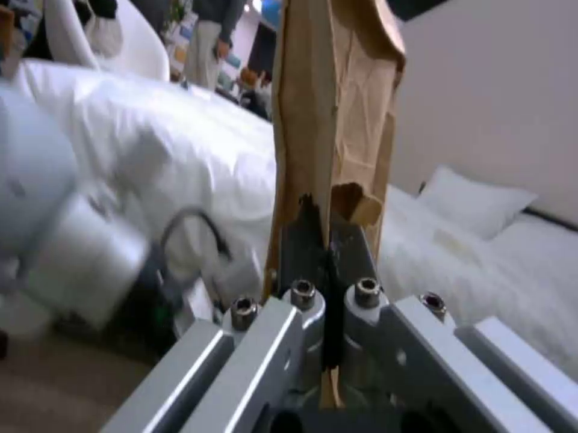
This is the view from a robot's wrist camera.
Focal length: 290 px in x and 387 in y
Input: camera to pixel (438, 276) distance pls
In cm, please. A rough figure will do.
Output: 74cm
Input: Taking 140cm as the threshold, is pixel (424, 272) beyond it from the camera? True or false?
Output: false
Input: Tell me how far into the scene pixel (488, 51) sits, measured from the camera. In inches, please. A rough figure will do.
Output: 77in
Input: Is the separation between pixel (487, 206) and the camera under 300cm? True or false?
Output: true
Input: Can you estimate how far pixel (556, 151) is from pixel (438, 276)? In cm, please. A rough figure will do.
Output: 139cm
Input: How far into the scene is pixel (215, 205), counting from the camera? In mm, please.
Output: 595mm
